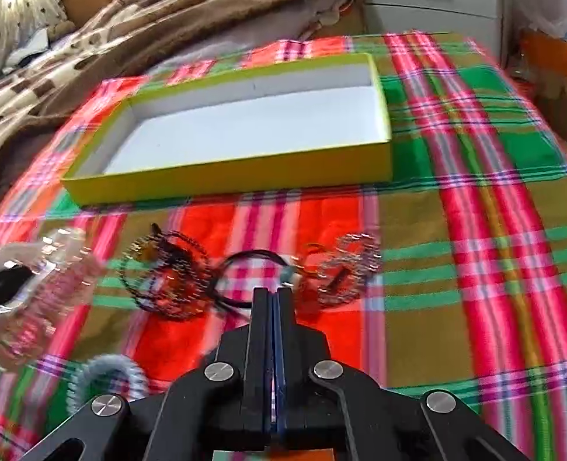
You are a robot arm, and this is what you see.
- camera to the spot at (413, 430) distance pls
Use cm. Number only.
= 6.5
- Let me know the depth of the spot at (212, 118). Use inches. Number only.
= 13.7
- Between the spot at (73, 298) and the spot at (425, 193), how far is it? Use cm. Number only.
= 22.3
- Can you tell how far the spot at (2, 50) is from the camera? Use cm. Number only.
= 162.7
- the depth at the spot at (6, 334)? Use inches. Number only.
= 5.2
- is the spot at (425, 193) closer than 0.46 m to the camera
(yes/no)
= yes
